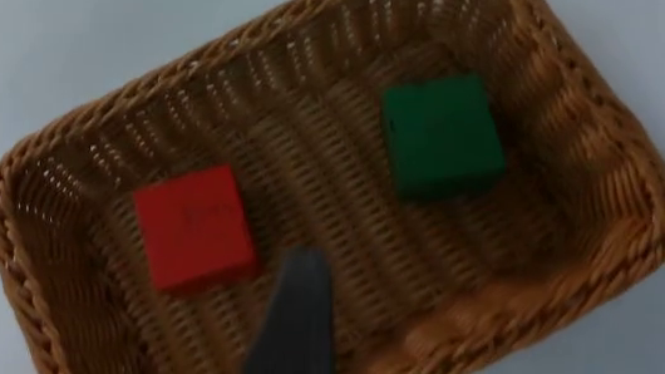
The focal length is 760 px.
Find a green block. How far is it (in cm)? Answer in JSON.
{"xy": [446, 153], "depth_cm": 36.2}
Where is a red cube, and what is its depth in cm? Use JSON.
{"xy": [197, 241], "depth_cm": 35.8}
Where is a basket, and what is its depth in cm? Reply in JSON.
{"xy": [446, 286], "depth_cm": 38.9}
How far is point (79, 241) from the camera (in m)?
0.411
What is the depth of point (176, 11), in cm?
47.3
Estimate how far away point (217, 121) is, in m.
0.422
